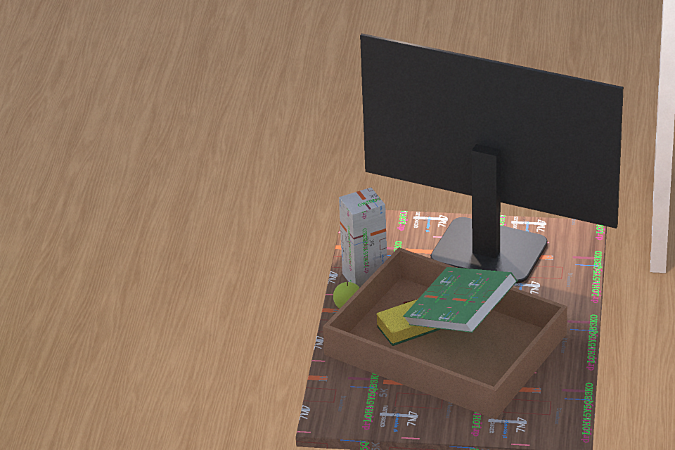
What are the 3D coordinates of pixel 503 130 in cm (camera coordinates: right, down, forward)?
(34.1, -19.5, 496.4)

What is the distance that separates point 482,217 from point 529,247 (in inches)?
5.76

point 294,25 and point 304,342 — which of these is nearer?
point 304,342

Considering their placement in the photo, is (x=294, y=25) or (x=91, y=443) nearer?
(x=91, y=443)

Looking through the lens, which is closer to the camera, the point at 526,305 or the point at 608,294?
the point at 526,305

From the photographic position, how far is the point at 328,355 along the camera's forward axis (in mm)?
4919

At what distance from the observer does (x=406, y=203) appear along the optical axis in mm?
6779

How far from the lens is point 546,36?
743.3cm

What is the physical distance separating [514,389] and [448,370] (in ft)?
0.46

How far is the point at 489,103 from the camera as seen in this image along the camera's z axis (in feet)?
16.20

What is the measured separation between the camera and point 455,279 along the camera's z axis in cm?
490.8

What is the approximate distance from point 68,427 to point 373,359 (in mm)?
1466

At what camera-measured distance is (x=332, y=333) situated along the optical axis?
4.88 metres

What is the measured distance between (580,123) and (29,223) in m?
2.34

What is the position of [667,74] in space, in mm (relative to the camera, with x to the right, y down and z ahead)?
(836, -380, 6097)

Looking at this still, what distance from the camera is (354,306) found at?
4.96m

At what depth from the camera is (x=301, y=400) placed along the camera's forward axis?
20.120 ft
